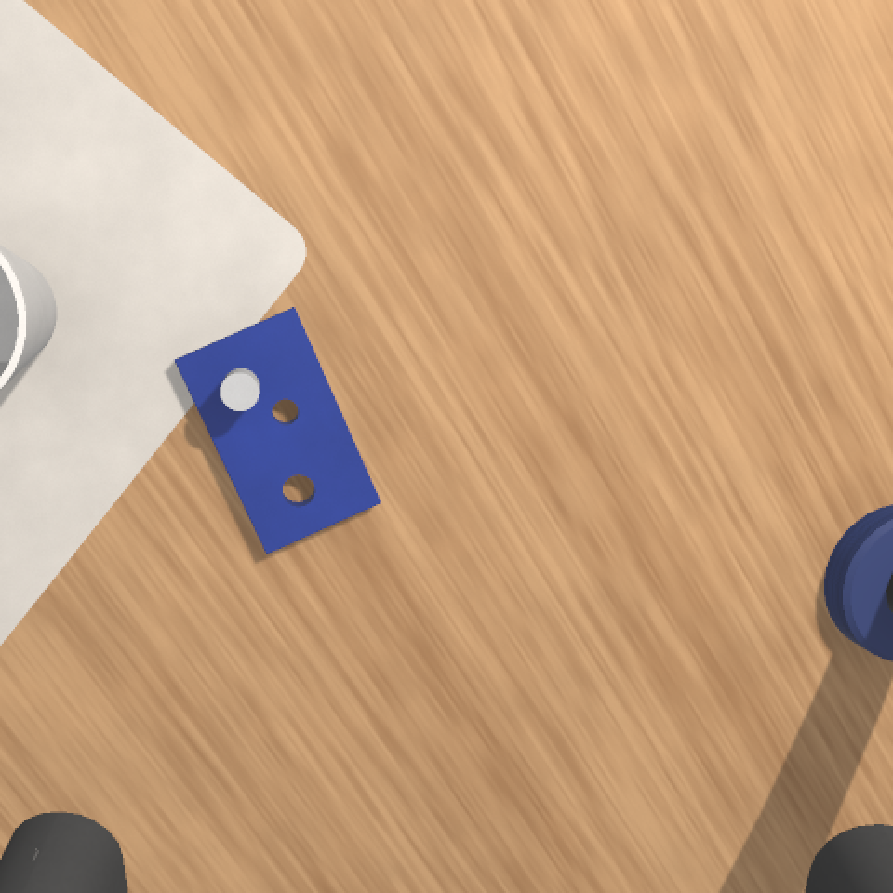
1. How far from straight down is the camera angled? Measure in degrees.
Around 15°.
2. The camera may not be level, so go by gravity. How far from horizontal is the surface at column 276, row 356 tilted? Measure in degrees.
Around 0°.
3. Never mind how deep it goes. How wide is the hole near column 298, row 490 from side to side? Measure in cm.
Around 1.7 cm.
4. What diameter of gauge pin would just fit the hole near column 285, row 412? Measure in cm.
Around 1.4 cm.
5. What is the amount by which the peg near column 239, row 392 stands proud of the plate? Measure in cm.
Around 2.7 cm.
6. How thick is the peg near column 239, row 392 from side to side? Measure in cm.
Around 1.9 cm.
